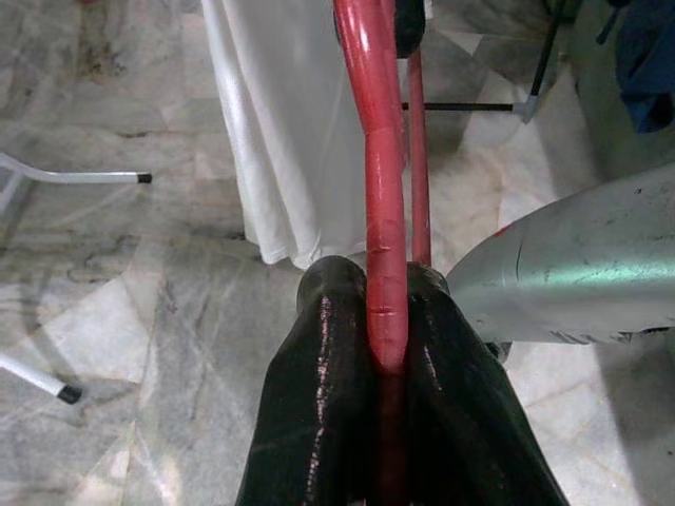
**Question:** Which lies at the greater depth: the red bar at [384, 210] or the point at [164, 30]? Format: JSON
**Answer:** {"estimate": "point at [164, 30]"}

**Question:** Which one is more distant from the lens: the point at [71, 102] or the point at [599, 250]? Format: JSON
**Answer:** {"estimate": "point at [71, 102]"}

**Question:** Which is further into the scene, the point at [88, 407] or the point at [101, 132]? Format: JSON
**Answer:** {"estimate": "point at [101, 132]"}

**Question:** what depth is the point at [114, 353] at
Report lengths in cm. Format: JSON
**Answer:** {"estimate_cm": 81.1}

